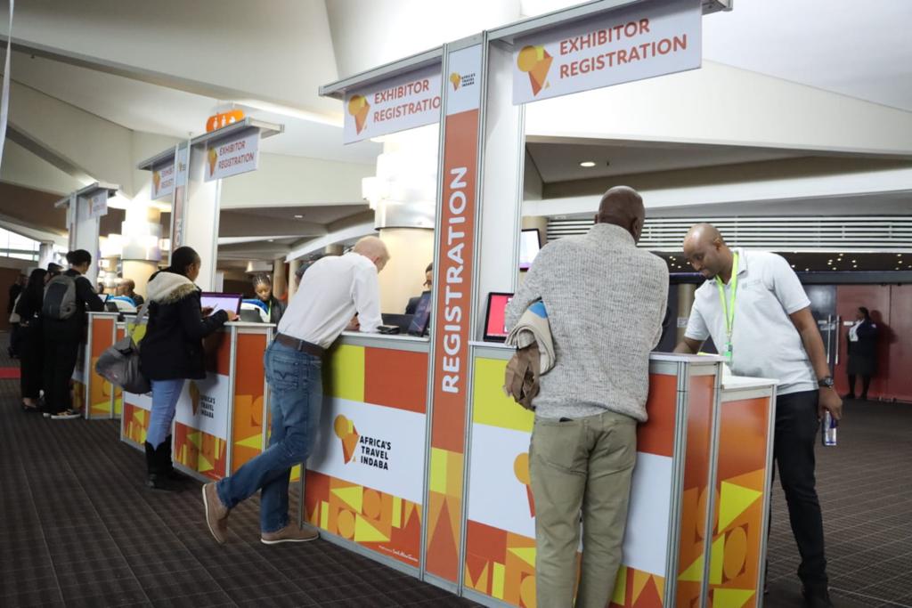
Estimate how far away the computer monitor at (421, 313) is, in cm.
365.9
